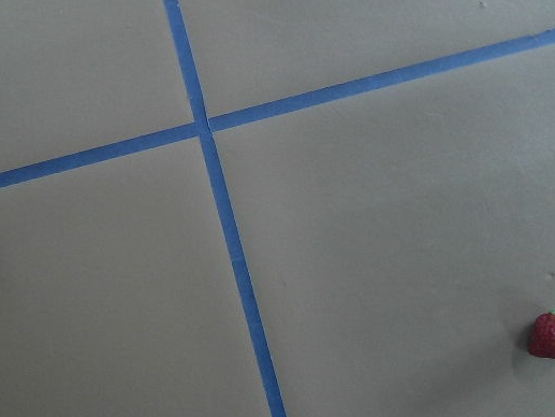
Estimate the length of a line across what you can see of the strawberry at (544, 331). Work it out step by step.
True size ≈ 2.8 cm
Edge pixels: (544, 314), (544, 357)
Size in pixels = 357 − 314 = 43 px
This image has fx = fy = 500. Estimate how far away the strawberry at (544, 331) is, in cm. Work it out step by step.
Depth = focal length × true size ÷ size in pixels = 500 × 2.8 ÷ 43 = 32.6 cm
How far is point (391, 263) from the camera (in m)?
0.343
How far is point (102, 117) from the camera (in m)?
0.340
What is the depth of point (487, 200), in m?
0.343
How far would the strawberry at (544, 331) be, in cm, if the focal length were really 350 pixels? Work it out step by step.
Depth = focal length × true size ÷ size in pixels = 350 × 2.8 ÷ 43 = 22.8 cm
